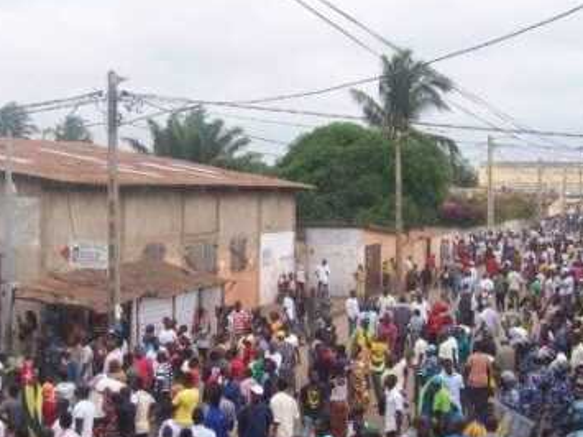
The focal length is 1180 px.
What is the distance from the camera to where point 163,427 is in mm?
10633

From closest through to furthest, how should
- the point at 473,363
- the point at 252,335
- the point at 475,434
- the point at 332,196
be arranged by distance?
1. the point at 475,434
2. the point at 473,363
3. the point at 252,335
4. the point at 332,196

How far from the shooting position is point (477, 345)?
15633mm

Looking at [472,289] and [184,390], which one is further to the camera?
[472,289]

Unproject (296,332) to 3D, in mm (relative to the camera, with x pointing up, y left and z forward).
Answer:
(-2379, -100, 24572)

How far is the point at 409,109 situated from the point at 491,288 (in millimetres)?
14480

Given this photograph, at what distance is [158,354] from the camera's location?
50.5 feet

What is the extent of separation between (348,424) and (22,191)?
37.1ft

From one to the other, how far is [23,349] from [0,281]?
2.15 meters

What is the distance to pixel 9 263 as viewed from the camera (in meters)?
21.3

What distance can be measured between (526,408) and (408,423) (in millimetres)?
1519

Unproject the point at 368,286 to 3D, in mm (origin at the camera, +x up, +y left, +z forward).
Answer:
(-2158, -2435, 37462)

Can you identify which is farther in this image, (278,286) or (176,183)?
(278,286)

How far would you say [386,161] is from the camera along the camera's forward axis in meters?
47.7

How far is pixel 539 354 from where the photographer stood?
17.8 metres

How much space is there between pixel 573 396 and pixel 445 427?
5.75 metres

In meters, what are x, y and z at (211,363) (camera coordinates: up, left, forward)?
(-1.87, 1.03, 15.08)

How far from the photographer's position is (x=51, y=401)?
41.0ft

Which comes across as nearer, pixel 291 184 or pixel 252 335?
pixel 252 335

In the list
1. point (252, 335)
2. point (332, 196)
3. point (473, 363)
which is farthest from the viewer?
point (332, 196)

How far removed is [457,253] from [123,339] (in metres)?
26.3

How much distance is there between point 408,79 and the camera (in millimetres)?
40602

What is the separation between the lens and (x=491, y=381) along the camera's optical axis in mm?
15366
